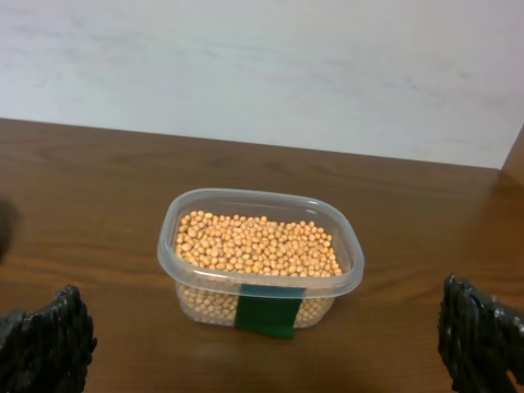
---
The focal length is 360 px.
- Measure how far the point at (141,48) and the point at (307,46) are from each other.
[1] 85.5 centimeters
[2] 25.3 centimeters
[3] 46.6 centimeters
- 2
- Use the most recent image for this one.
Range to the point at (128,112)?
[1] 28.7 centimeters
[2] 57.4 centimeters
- 2
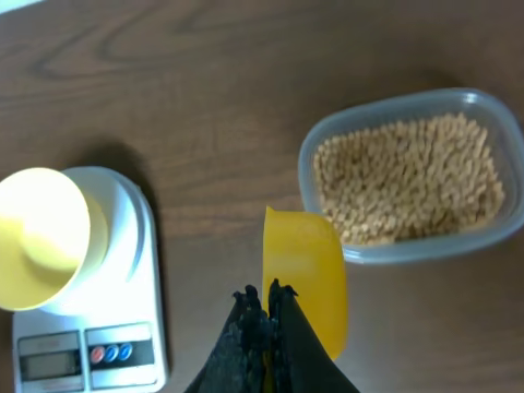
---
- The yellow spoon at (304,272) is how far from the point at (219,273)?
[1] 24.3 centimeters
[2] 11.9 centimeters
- 1
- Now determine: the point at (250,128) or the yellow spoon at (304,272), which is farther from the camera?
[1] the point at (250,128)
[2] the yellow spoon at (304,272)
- 1
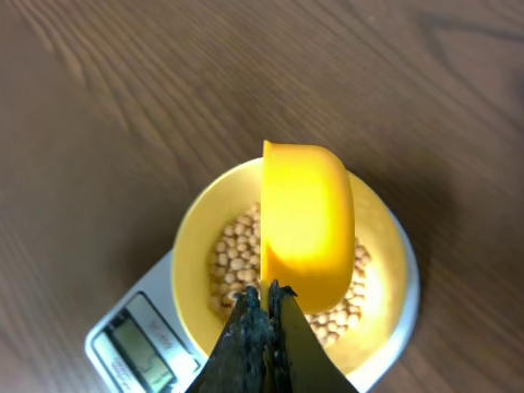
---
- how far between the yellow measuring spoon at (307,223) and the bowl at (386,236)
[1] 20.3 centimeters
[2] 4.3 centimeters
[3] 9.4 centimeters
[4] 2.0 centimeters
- 3
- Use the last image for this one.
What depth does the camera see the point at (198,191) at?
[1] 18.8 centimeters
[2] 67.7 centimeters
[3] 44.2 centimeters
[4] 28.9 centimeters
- 4
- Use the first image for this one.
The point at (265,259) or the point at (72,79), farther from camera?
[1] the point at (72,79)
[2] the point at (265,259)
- 1
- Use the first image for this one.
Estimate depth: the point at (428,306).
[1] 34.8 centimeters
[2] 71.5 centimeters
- 1
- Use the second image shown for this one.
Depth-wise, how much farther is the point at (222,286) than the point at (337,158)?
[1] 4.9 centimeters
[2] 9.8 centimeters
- 1
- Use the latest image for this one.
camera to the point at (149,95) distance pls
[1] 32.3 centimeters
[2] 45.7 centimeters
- 1
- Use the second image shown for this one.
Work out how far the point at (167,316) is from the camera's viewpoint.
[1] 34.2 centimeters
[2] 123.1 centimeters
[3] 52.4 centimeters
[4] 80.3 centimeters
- 1
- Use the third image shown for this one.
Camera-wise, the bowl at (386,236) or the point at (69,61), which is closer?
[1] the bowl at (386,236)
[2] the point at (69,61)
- 1
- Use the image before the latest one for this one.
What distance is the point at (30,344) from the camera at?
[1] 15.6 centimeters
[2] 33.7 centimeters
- 2
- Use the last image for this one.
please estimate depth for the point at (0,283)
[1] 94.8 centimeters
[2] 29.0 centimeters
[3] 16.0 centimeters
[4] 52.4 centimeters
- 2
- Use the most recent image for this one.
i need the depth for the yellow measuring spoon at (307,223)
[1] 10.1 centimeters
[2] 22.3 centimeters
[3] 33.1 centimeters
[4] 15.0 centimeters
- 1
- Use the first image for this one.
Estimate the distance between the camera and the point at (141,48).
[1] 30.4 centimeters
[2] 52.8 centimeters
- 2
